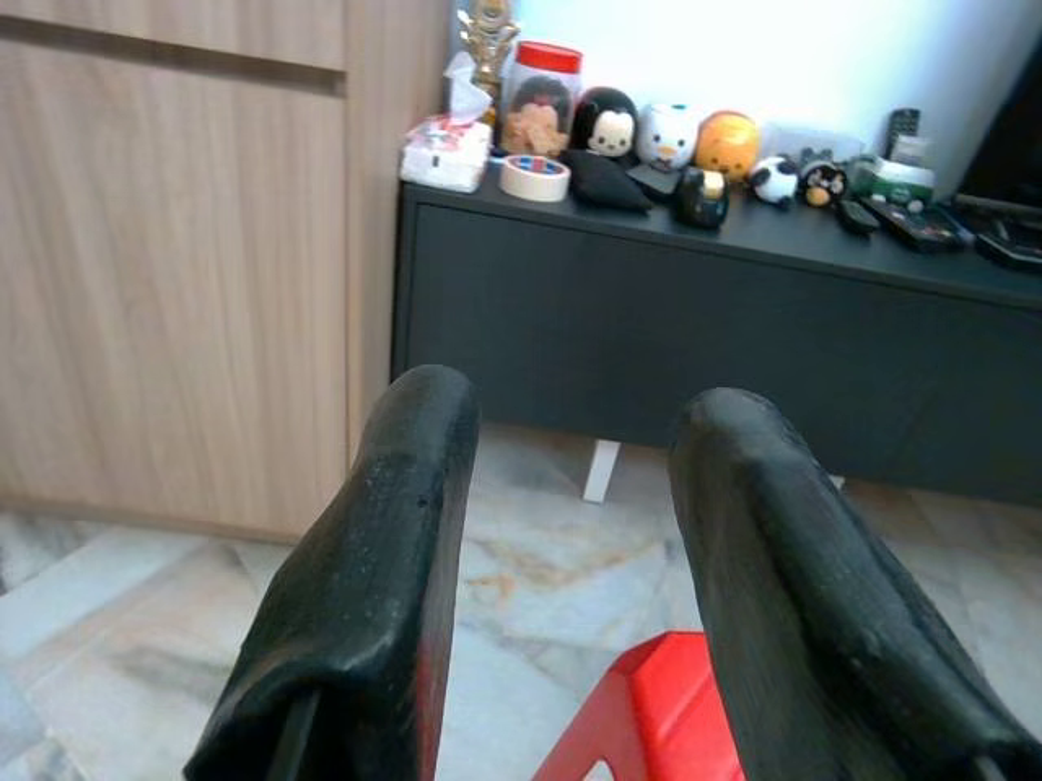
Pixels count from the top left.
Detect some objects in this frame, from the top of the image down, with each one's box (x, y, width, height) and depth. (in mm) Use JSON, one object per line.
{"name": "gold trophy", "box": [458, 0, 61, 125], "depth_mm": 986}
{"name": "wooden cabinet", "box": [0, 21, 396, 518], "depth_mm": 706}
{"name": "red plastic object", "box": [516, 41, 67, 34], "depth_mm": 934}
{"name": "clear jar with red lid", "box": [500, 42, 83, 114], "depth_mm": 961}
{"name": "round character toy", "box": [570, 88, 67, 70], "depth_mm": 1051}
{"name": "round character toy", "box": [637, 104, 58, 68], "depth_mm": 1059}
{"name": "black remote control", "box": [884, 107, 36, 52], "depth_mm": 1129}
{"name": "round character toy", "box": [695, 111, 65, 71], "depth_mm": 1068}
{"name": "tissue pack", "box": [401, 116, 91, 76], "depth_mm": 810}
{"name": "tape roll", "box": [500, 155, 71, 47], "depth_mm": 854}
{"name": "round character toy", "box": [749, 156, 50, 54], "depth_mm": 1025}
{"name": "round character toy", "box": [799, 159, 48, 48], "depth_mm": 1069}
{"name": "black cabinet", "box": [394, 177, 648, 327], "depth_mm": 930}
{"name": "black remote control", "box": [837, 200, 42, 36], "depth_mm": 997}
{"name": "red plastic object", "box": [534, 633, 210, 148], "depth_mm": 426}

